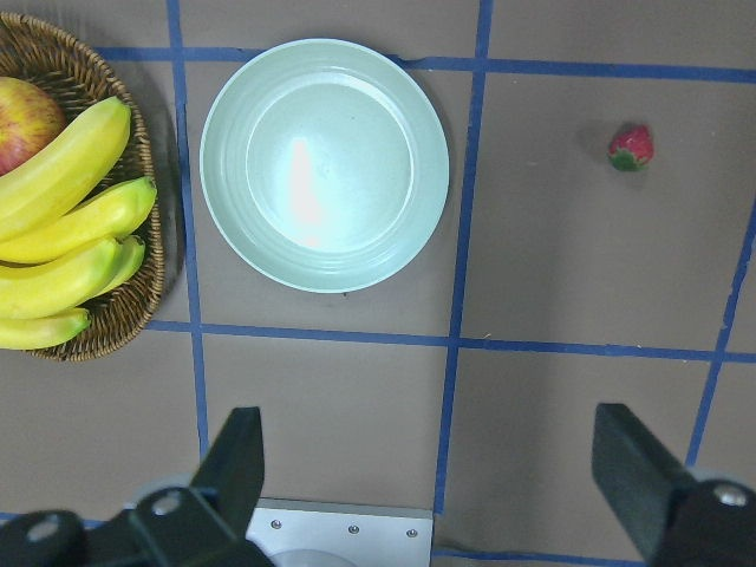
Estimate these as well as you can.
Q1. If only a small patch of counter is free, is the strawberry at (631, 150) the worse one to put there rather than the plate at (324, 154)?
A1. No

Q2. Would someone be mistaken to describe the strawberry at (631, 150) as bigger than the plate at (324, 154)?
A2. Yes

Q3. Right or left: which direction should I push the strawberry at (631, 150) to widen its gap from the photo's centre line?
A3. Right

